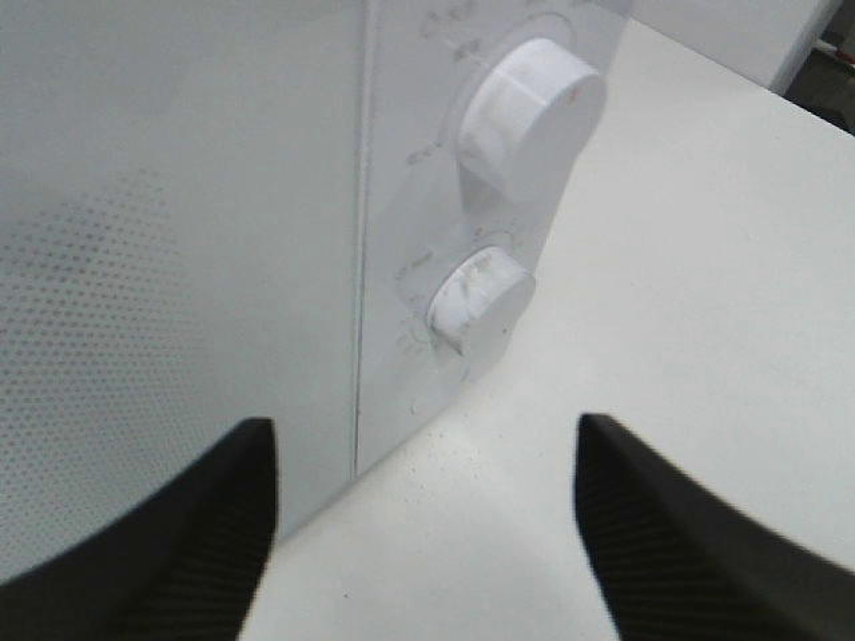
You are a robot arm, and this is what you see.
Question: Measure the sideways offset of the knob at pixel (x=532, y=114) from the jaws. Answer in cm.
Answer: Right by 2.8 centimetres

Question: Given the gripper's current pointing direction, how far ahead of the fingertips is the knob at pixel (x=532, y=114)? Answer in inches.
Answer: 2.8 inches

